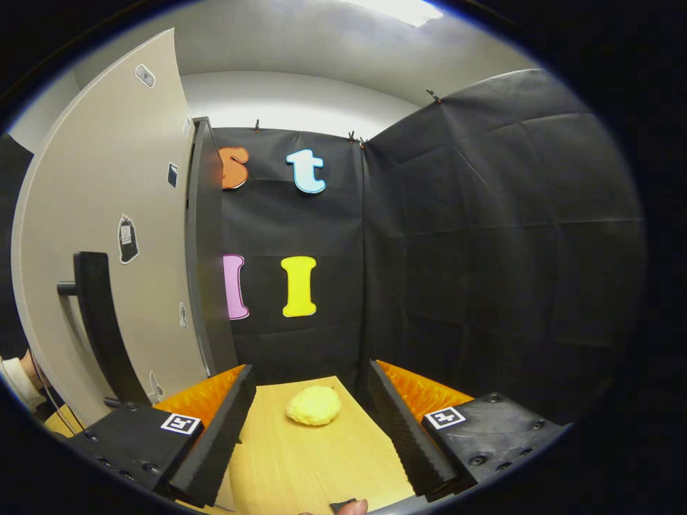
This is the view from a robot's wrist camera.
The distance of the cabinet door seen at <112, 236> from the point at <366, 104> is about 164.8 cm.
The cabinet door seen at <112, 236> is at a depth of 10.6 cm.
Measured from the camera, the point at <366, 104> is 122.7 cm away.
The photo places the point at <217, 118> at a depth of 80.9 cm.
